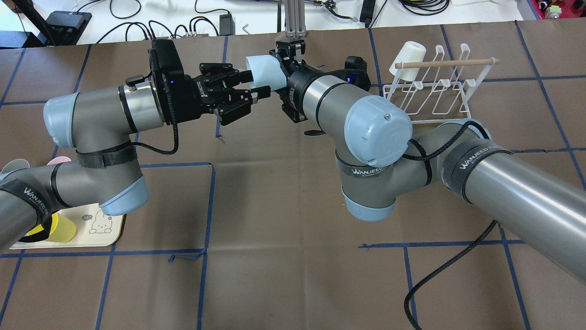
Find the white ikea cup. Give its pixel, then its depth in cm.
(411, 52), 81.9 cm
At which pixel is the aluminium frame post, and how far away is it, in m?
(295, 26), 1.034 m
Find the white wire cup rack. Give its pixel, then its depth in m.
(443, 91), 0.949 m
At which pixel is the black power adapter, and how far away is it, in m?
(226, 24), 1.209 m
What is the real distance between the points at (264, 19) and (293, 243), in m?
0.873
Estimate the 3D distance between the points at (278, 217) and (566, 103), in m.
0.875
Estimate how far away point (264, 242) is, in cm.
79.6
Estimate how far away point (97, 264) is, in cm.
79.8
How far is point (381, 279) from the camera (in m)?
0.747
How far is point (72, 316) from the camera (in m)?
0.748
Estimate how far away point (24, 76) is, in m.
1.079
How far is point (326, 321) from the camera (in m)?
0.717
